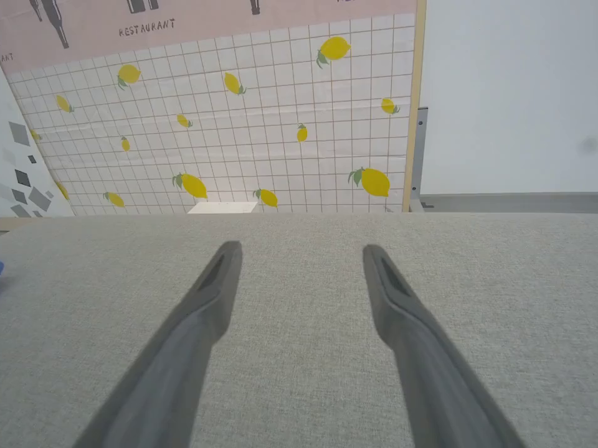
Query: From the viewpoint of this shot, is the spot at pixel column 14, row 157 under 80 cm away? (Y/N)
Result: N
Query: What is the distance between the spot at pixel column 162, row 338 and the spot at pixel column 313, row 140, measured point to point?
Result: The distance is about 83.6 cm.
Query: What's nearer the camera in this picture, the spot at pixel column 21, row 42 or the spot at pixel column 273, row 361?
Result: Going with the spot at pixel column 273, row 361.
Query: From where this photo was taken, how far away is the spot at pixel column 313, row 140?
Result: Estimated at 86.2 cm.
